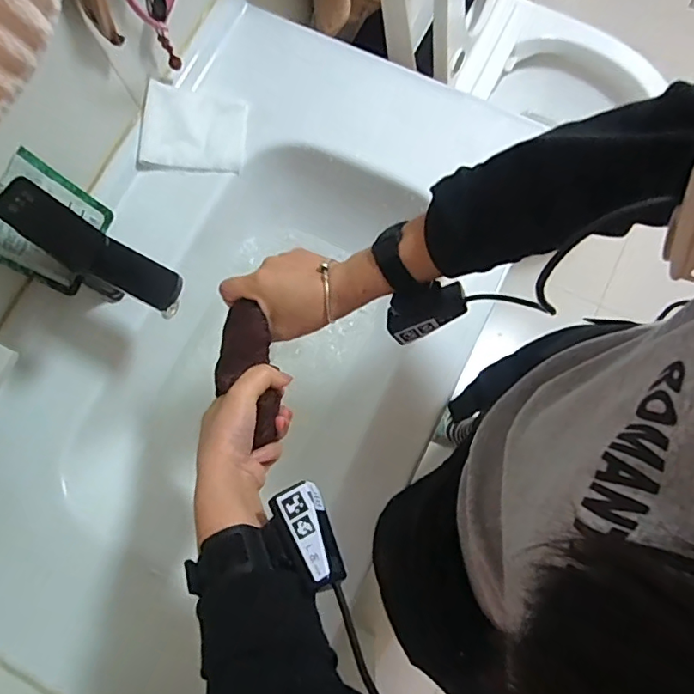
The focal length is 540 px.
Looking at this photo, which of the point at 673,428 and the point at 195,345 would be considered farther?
the point at 195,345

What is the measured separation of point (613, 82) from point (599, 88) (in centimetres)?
3.2

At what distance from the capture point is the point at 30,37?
24.8 cm

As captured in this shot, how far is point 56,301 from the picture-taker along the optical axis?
613mm

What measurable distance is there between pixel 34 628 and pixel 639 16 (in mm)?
2181

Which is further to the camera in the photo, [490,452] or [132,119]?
[132,119]

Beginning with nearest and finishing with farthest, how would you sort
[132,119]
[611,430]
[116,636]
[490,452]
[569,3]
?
[611,430], [490,452], [116,636], [132,119], [569,3]

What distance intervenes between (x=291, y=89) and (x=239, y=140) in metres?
0.10

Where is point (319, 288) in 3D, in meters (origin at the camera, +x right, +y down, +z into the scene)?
(-0.024, -0.051, 0.465)

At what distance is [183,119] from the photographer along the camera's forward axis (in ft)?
2.11

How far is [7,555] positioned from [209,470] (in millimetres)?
322

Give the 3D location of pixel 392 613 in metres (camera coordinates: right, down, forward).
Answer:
(0.043, 0.253, 0.509)

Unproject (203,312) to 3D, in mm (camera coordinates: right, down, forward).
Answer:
(-192, -46, 716)

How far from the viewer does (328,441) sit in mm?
707

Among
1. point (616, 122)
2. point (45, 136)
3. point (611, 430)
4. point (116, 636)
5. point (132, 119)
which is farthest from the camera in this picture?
point (132, 119)

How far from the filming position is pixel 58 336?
60.7 centimetres

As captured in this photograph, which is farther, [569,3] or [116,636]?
[569,3]

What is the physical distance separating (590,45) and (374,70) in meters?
0.74

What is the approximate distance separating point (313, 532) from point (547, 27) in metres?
1.22

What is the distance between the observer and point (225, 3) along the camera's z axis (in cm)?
68.1

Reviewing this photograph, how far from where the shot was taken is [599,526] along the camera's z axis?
0.22 metres

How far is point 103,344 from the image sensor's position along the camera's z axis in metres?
0.62

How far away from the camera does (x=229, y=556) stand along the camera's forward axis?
0.35 metres
